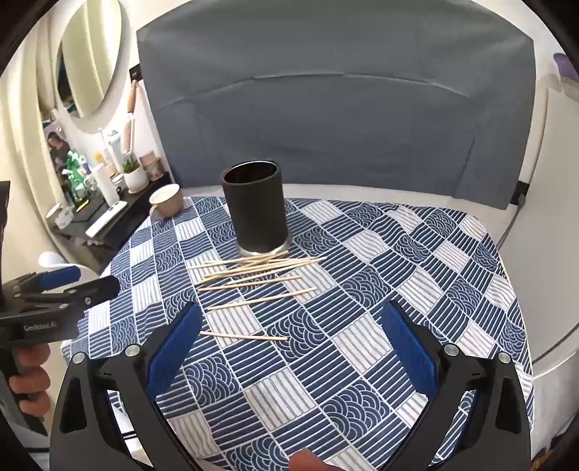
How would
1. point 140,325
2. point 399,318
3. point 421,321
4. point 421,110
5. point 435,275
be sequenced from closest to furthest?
point 399,318, point 421,321, point 140,325, point 435,275, point 421,110

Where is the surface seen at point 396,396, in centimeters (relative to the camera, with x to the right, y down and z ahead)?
(14.7, 21.2, 22.2)

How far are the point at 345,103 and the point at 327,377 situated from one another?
546mm

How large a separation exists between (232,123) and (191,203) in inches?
10.44

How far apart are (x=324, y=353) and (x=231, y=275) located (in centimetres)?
22.2

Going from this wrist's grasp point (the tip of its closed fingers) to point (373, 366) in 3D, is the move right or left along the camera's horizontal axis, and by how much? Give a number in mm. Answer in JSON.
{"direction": "right", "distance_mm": 119}

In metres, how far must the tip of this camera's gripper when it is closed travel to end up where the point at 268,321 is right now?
0.229

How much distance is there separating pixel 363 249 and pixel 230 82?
517mm

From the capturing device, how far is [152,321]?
33.8cm

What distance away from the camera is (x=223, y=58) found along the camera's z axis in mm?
403

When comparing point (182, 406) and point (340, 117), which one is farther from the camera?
point (340, 117)

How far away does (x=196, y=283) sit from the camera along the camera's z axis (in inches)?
15.56

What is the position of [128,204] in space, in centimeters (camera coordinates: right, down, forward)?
(-49.6, -11.2, 55.6)

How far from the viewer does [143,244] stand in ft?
1.672

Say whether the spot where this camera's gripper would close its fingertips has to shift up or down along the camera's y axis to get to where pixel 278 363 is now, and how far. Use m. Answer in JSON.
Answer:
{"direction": "down", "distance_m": 0.138}

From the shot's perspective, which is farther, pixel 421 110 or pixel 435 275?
pixel 421 110

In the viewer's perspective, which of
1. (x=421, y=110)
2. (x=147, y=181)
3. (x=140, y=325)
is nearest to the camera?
(x=140, y=325)

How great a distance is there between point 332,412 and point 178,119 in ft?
2.547

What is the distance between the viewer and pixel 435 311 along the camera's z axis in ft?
1.008

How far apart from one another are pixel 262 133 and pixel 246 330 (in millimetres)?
475

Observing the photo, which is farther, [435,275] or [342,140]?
[342,140]

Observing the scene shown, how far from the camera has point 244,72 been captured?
1.397 feet

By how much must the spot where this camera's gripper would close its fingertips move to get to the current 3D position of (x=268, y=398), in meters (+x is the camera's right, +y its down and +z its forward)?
(-0.028, 0.175, 0.115)

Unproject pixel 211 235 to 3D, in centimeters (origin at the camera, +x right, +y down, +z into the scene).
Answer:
(-18.1, -1.3, 50.5)

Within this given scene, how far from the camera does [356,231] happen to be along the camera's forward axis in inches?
18.60

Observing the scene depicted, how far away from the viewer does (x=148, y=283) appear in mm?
407

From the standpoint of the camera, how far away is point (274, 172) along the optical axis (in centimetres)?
39.1
